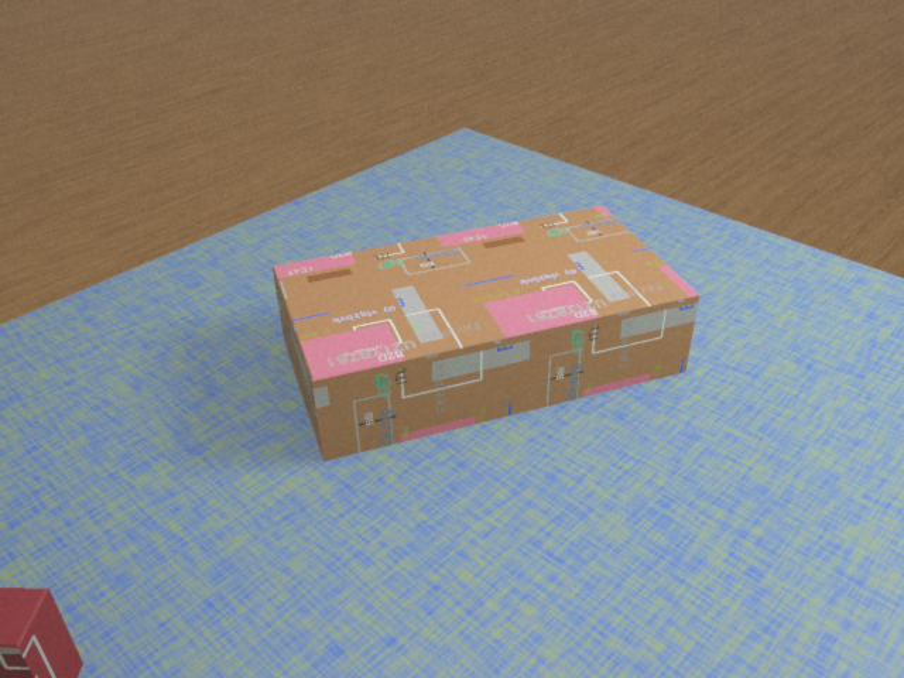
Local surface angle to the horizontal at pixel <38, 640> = 90 deg
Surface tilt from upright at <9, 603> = 90 deg
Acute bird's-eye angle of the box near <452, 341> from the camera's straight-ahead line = 71 deg
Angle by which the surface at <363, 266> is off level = 0 deg
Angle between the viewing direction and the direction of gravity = 54 deg
